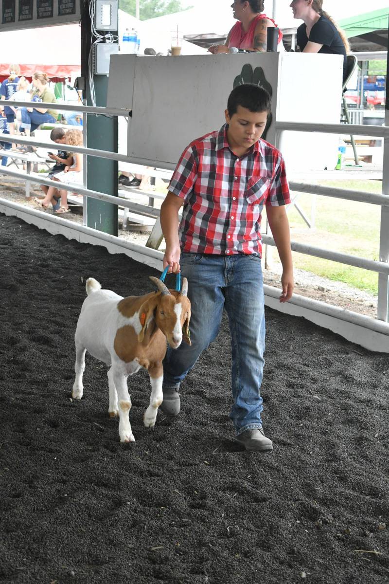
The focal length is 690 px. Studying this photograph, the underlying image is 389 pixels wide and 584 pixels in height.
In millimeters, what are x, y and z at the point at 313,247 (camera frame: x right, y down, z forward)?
(899, -335, 5199)

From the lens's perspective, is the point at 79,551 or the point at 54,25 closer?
the point at 79,551

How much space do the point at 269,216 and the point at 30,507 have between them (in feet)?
5.40

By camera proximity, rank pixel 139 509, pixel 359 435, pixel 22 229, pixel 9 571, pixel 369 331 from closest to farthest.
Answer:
pixel 9 571
pixel 139 509
pixel 359 435
pixel 369 331
pixel 22 229

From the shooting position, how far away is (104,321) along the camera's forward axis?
3.24 m

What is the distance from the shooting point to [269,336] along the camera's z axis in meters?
4.88

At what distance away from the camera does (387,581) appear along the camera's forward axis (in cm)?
230

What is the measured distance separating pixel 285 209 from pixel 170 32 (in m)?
14.7

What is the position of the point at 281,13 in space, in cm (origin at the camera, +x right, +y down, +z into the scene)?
(164, -523, 1296)

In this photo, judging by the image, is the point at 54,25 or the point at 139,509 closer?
the point at 139,509

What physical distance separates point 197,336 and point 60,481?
2.85ft

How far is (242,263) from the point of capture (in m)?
3.12

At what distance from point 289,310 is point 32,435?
267 cm

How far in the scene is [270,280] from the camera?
22.1 feet

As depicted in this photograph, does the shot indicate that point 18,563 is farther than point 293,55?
No

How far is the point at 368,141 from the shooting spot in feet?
44.9

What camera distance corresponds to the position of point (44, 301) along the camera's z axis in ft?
18.1

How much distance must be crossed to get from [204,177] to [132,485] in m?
1.34

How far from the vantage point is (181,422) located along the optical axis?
3449 millimetres

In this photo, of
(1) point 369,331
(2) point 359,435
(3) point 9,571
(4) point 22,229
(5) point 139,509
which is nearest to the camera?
(3) point 9,571

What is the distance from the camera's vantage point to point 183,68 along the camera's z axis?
620 cm

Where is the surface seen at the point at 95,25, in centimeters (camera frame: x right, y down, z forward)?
(-108, -291, 752)

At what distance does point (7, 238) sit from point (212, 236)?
5.41 meters
